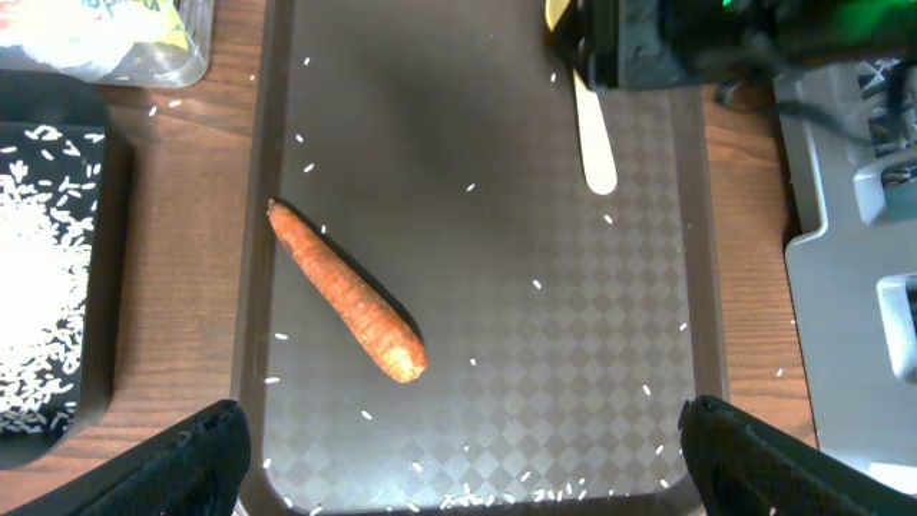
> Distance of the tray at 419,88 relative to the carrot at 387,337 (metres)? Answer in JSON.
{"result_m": 0.167}
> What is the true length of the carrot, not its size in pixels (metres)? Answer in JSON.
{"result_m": 0.128}
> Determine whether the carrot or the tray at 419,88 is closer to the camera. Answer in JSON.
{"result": "carrot"}
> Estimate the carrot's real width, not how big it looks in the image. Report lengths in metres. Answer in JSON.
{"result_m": 0.021}
